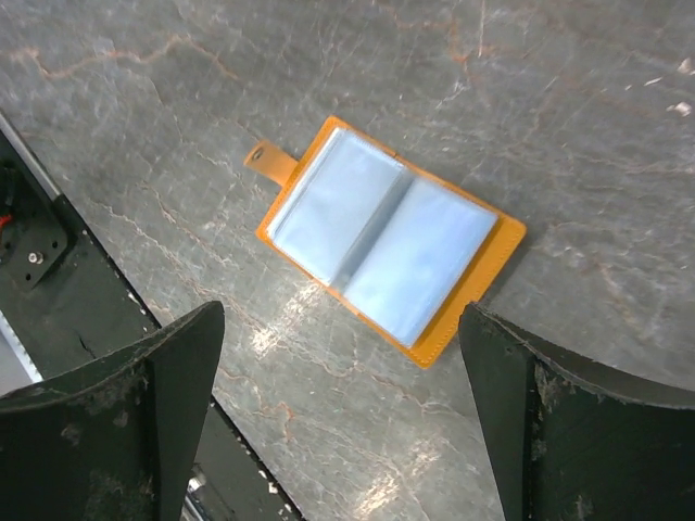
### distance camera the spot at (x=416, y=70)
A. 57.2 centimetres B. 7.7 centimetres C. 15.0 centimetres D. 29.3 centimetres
D.

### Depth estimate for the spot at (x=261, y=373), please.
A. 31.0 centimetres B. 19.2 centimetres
A.

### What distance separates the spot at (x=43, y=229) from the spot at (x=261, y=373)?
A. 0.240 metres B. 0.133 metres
A.

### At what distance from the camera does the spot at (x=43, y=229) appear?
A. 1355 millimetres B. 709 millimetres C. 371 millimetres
C.

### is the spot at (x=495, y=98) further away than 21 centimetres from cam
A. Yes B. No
A.

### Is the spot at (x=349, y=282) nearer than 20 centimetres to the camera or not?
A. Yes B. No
B.

